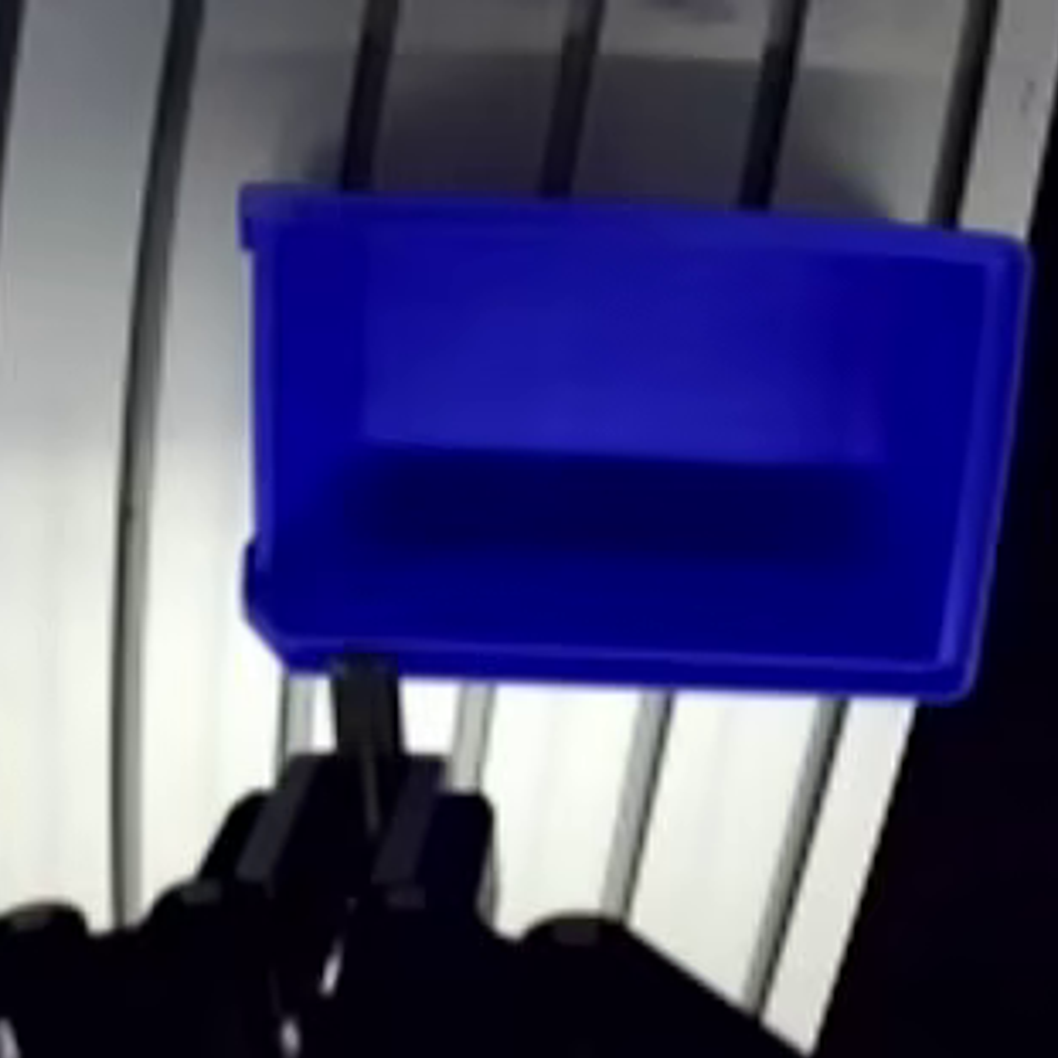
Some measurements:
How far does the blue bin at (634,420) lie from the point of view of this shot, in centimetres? 33.1 cm.
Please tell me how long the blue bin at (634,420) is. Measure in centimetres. 17.0 cm.
